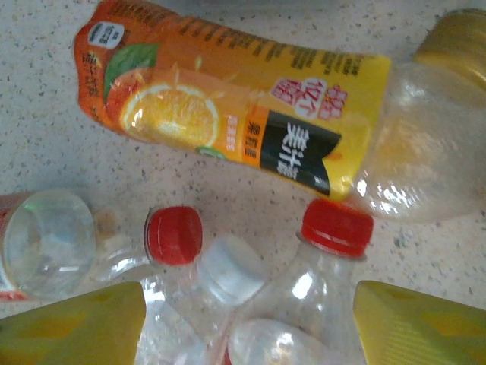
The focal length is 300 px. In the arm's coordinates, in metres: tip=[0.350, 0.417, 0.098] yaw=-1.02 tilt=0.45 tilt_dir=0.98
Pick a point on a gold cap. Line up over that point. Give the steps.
Gold cap: pixel (454, 46)
Going straight down, the gripper lands at: (275, 237)
Offset right in the image: about 0.073 m
Offset up in the image: about 0.087 m
Image right, in the arm's axes = (cos(yaw), sin(yaw)) = (cos(-1.02), sin(-1.02)) = (0.523, -0.852)
Image up, in the arm's axes = (-sin(yaw), cos(yaw)) = (0.852, 0.523)
Move = offset right * image right + offset up * image up = 0.073 * (0.523, -0.852) + 0.087 * (0.852, 0.523) = (0.112, -0.017) m
Target = tip + move = (0.350, 0.417) + (0.112, -0.017) = (0.462, 0.400) m
Distance to move = sqrt(0.112^2 + (-0.017)^2) = 0.113 m
Already lined up (within 0.02 m)? 0.113 >= 0.02, so no
